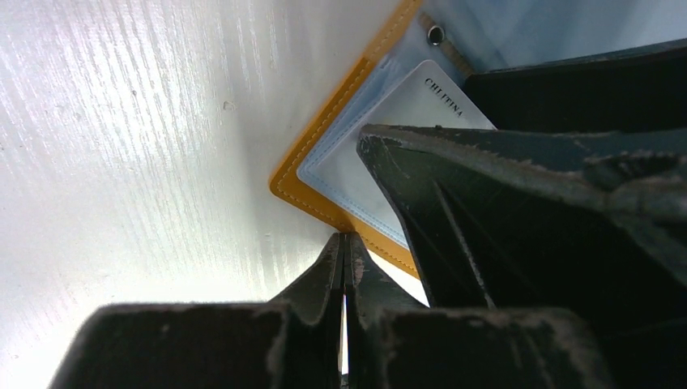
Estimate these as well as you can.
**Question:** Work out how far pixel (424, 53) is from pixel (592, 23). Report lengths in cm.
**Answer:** Estimated: 7.1 centimeters.

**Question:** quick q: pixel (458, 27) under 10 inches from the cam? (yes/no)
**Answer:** Yes.

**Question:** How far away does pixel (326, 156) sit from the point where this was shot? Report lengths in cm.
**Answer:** Looks like 13.0 centimeters.

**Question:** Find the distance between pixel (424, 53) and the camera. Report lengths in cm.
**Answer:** Around 12.3 centimeters.

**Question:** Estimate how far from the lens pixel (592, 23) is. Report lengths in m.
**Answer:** It's roughly 0.134 meters from the lens.

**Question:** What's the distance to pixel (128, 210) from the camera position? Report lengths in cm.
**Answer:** That's 12.0 centimeters.

